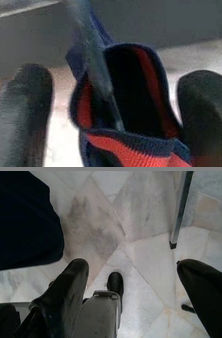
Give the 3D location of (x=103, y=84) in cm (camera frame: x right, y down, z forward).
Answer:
(-0.2, 0.0, 9.3)

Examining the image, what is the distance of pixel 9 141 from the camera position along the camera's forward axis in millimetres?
63

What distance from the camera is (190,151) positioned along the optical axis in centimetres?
8.9

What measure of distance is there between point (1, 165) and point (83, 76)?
42 mm

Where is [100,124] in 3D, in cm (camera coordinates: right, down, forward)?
(-0.3, 1.3, 10.5)

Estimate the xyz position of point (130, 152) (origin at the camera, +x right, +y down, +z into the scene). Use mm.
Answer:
(6, 20, 93)

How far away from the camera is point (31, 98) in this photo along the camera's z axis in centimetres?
8.0

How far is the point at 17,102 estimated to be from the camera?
7.7cm

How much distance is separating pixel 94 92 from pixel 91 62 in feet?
0.038

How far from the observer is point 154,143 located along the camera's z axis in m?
0.090

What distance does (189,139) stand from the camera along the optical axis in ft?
0.295

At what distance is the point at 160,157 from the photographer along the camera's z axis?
93mm

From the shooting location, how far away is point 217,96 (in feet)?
0.267

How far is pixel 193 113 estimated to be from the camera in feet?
0.294
